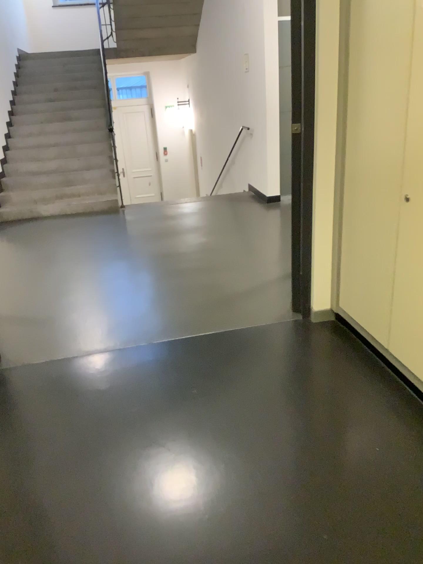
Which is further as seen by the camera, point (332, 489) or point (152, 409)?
point (152, 409)

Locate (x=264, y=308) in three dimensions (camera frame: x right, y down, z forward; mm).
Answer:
(375, 227, 3283)

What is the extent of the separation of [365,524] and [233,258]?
9.35 ft

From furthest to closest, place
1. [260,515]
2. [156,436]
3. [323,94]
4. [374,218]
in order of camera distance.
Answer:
[323,94]
[374,218]
[156,436]
[260,515]

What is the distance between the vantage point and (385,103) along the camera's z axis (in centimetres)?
206

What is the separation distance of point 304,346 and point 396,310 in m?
0.68

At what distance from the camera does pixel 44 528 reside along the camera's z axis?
5.67 feet

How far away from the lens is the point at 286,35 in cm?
257

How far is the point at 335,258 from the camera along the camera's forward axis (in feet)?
9.37

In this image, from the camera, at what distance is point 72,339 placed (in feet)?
10.1

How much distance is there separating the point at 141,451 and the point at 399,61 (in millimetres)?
1963

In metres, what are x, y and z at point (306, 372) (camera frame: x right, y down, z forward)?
(0.51, 0.51, 2.51)

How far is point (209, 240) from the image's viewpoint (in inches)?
189

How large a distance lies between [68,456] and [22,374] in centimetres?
84

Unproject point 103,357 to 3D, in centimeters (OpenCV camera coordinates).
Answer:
(-64, 49, 284)

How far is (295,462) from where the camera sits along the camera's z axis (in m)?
1.92

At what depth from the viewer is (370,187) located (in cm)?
231

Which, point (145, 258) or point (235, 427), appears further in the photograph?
point (145, 258)

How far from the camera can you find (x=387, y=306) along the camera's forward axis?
7.60 feet

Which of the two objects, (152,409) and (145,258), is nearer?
(152,409)

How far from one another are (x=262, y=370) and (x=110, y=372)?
86cm

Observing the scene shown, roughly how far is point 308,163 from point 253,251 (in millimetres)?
1780

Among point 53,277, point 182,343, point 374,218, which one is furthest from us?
point 53,277
